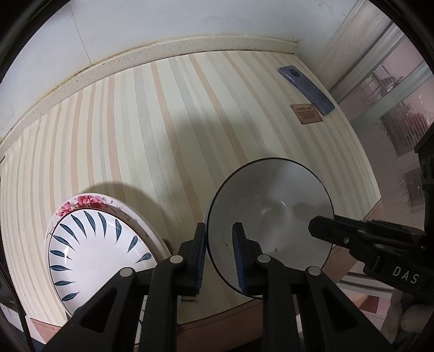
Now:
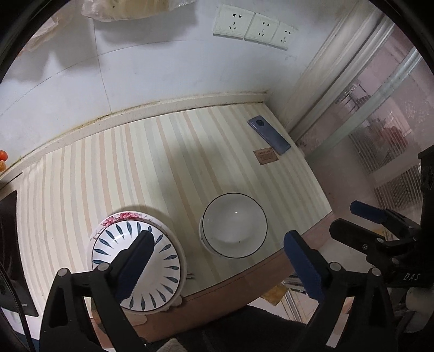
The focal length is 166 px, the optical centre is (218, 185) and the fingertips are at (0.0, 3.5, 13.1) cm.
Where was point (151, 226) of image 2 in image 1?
[118, 220]
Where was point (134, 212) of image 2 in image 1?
[96, 195]
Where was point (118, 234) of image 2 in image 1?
[78, 229]
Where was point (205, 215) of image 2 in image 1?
[216, 200]
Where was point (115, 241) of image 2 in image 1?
[76, 239]
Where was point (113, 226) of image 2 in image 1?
[70, 218]
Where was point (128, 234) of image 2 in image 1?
[91, 231]
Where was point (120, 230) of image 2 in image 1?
[80, 224]
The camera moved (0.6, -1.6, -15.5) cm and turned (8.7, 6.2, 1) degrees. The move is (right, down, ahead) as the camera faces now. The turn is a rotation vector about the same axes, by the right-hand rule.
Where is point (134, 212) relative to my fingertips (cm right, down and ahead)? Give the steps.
Match in image 1: (96, 195)
Lens distortion: too large to triangulate
Estimated depth ≈ 28.8 cm
Right of the camera ≈ -16.2 cm
Down from the camera ≈ 5.2 cm
Offset = (right, down, depth) − fingertips = (-16.2, 5.2, 28.8) − (0.0, 3.5, 13.1) = (-16.2, 1.7, 15.7) cm
Would closing now pinch that exact spot? no
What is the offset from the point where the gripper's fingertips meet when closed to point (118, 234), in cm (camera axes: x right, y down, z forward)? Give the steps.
Match in image 1: (78, 229)
Lens distortion: too large to triangulate
Estimated depth ≈ 27.4 cm
Right of the camera ≈ -19.8 cm
Down from the camera ≈ 9.7 cm
Offset = (right, down, depth) − fingertips = (-19.8, 9.7, 27.4) − (0.0, 3.5, 13.1) = (-19.8, 6.2, 14.3) cm
Would closing now pinch that exact spot? no
